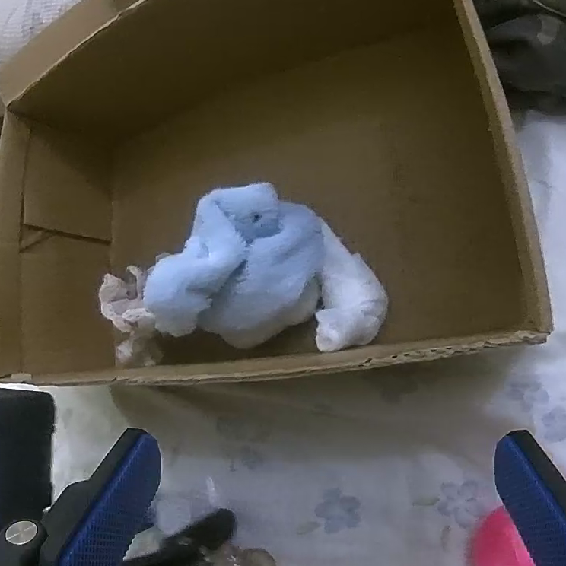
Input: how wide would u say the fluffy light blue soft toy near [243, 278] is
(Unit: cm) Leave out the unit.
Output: 6.5
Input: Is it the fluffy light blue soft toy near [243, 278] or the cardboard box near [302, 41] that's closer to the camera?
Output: fluffy light blue soft toy
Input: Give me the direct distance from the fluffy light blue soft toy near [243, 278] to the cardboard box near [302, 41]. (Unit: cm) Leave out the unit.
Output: 14.8
